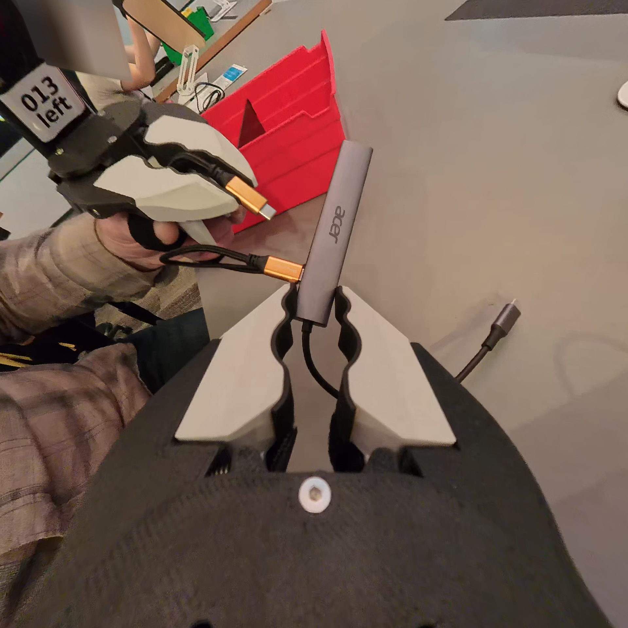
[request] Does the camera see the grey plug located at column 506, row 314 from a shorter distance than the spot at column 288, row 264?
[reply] No.
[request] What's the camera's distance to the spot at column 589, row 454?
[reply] The spot at column 589, row 454 sits about 14.4 cm away.
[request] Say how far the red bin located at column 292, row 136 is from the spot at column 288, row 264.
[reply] Roughly 22.0 cm in a straight line.
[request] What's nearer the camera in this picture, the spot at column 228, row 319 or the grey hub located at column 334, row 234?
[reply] The grey hub located at column 334, row 234, by the look of it.
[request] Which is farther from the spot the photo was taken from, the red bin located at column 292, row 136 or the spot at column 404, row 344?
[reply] The red bin located at column 292, row 136, I'd say.
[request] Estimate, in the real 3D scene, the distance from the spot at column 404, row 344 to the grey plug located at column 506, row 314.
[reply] About 13.0 cm apart.
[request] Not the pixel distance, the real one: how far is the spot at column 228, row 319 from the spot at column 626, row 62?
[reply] The distance is about 47.8 cm.
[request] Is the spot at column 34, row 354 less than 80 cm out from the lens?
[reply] Yes.
